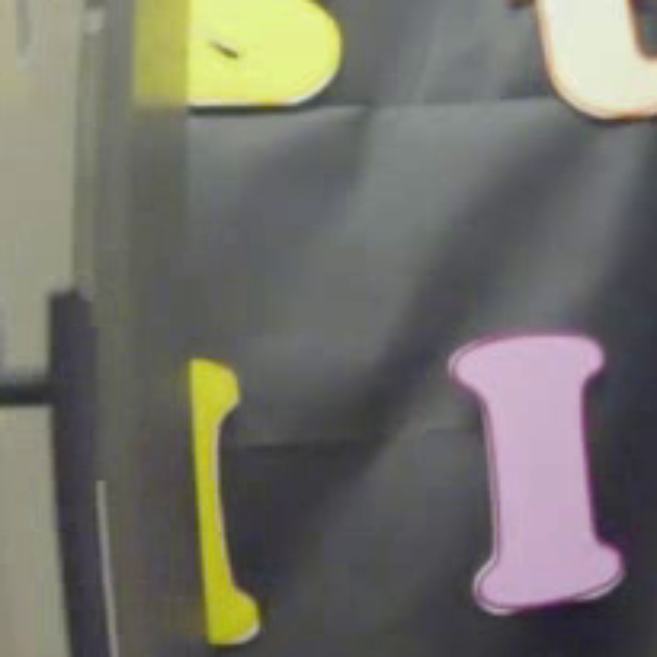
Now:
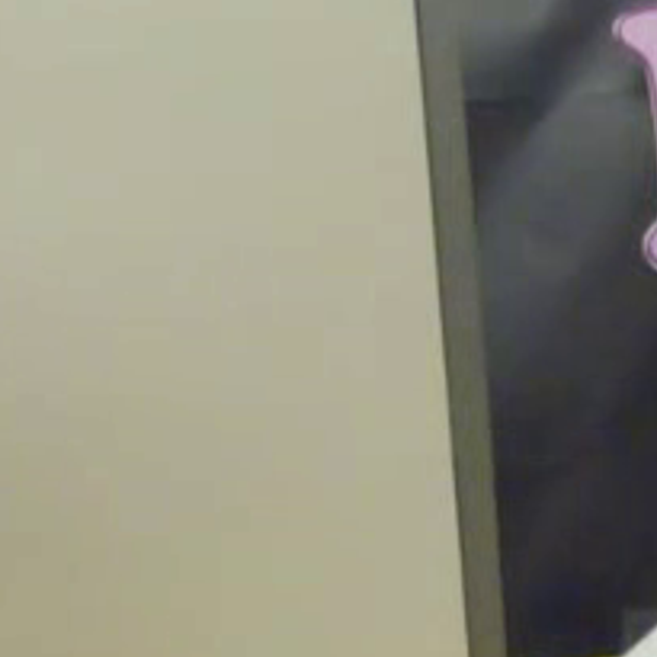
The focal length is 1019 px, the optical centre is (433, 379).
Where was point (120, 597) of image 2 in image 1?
out of view
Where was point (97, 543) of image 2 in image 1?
out of view
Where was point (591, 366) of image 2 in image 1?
out of view
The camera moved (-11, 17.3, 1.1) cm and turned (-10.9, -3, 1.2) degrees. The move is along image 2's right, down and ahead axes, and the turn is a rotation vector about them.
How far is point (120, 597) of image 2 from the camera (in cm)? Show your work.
In image 1: out of view, so can't triangulate
Estimated depth: about 37.8 cm
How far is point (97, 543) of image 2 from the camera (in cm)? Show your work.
In image 1: out of view, so can't triangulate
Estimated depth: about 37.4 cm
